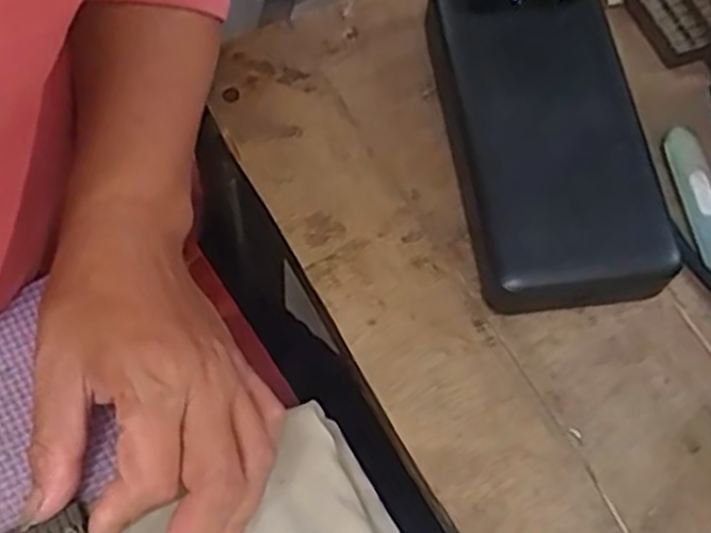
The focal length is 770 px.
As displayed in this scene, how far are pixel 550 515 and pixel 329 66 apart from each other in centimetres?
21.6

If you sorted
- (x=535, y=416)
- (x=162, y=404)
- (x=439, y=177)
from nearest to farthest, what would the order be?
(x=162, y=404) < (x=535, y=416) < (x=439, y=177)

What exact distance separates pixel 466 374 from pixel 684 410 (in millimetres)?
83

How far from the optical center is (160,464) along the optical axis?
25.3 centimetres

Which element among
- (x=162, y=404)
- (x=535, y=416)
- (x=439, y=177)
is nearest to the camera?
(x=162, y=404)

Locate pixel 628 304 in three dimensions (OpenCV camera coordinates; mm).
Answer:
(108, 16, 309)

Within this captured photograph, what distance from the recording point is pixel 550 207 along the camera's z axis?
302 millimetres

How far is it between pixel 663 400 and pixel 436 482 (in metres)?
0.09

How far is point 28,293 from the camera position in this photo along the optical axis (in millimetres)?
324

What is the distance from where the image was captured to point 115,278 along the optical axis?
0.28m

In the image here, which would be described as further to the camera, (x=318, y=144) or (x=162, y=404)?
(x=318, y=144)

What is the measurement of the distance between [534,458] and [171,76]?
0.678 ft

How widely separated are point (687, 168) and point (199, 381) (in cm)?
21.9

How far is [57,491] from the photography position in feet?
0.88

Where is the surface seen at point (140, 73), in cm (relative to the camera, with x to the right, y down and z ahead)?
(-8.5, -7.4, 31.5)

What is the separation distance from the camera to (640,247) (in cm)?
29.2

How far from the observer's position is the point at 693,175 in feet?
1.09

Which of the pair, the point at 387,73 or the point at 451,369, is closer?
the point at 451,369

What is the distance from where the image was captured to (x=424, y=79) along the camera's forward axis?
36.0cm

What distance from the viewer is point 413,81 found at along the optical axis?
1.175 feet

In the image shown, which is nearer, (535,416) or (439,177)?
(535,416)

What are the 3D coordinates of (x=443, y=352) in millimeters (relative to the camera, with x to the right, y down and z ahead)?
(34, 34, 298)

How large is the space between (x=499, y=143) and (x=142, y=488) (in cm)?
18.7
